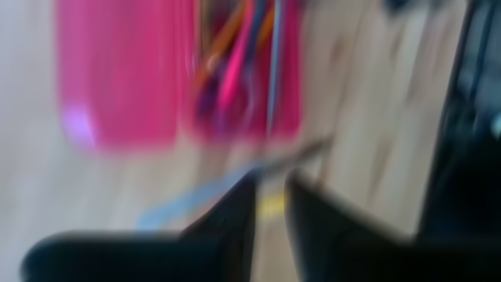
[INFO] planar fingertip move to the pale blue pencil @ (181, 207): 95 millimeters left, 118 millimeters down.
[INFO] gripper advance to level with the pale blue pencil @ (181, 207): 160 millimeters.
